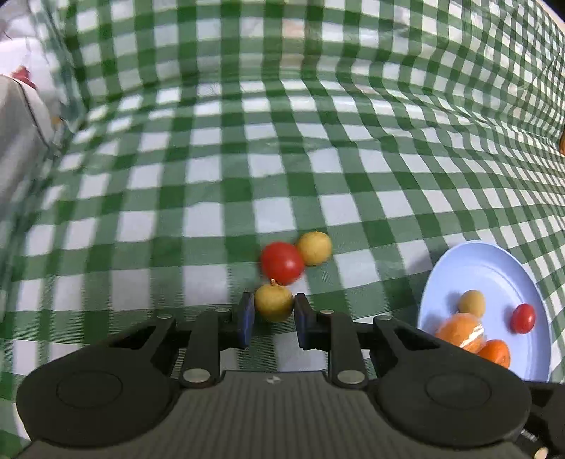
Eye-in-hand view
The blue plate at [494, 268] is more remote from the camera than the yellow fruit at [274, 303] by 2.3 inches.
Looking through the camera, the red tomato at [283, 263] is about 7.5 inches away.
From the viewpoint of this photo, the checked worktop at [212, 177] is 9.7 inches away.
Looking through the camera, pixel [337, 304] is about 7.8 inches away.
From the viewpoint of this photo, pixel [207, 101] is 12.6 inches away.
From the camera's viewpoint, the closer of pixel [426, 408] and pixel [319, 77] is pixel [426, 408].
